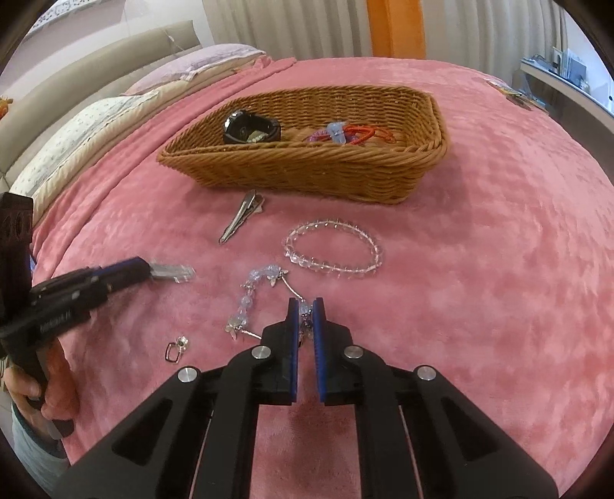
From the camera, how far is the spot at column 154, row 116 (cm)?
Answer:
Roughly 57.7 centimeters from the viewpoint.
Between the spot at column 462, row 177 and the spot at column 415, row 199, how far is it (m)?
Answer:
approx 0.071 meters
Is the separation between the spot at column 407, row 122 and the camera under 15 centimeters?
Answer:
no
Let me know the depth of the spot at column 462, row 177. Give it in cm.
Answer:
About 19.2 centimeters.
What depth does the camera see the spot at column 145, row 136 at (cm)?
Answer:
Roughly 51.0 centimeters from the viewpoint.
